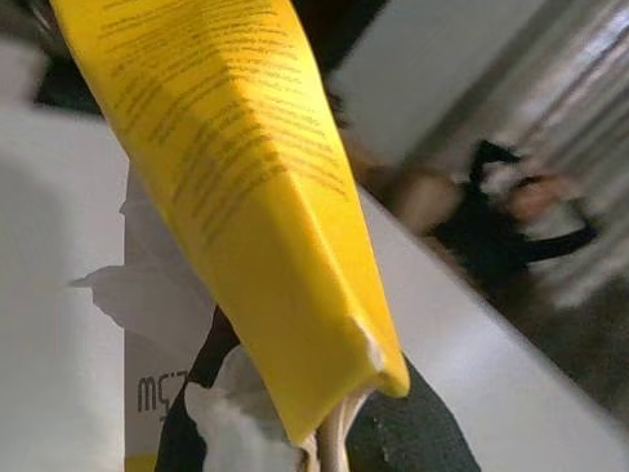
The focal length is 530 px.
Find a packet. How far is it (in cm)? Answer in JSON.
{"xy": [215, 164], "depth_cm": 6.7}
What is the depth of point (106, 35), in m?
0.089
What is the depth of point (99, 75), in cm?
8.4
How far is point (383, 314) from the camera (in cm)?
6.3
